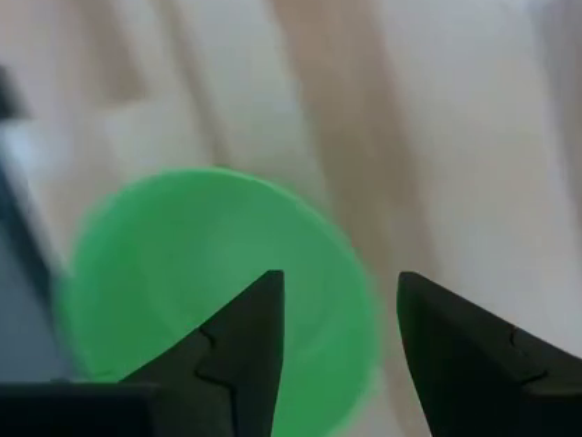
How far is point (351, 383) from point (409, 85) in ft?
0.372

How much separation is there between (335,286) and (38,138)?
0.493ft

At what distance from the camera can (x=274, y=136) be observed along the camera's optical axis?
0.610ft

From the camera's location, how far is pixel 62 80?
0.198 metres

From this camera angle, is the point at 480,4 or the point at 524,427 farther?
the point at 480,4

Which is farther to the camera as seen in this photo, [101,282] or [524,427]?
[101,282]

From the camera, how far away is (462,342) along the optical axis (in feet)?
0.238

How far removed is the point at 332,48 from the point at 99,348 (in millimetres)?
148

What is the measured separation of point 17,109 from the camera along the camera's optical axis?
0.205 m

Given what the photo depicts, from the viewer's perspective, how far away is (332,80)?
175mm

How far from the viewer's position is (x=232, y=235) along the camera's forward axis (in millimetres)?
198

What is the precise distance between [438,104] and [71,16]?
0.154 meters

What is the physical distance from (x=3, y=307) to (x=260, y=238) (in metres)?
0.149

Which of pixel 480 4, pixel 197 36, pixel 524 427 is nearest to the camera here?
pixel 524 427

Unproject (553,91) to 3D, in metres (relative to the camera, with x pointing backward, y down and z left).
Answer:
(-0.161, -0.046, -0.095)

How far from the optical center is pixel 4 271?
0.762 ft

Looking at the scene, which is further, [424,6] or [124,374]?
[124,374]

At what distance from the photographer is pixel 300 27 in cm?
17.2

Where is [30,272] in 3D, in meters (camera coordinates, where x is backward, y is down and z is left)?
(-0.229, 0.027, 0.131)

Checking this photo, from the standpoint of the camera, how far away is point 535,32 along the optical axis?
0.157 metres

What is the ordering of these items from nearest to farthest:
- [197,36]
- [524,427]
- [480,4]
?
[524,427] < [480,4] < [197,36]

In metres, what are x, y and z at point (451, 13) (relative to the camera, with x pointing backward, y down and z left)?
(-0.161, -0.074, -0.058)

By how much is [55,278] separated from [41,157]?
0.199ft
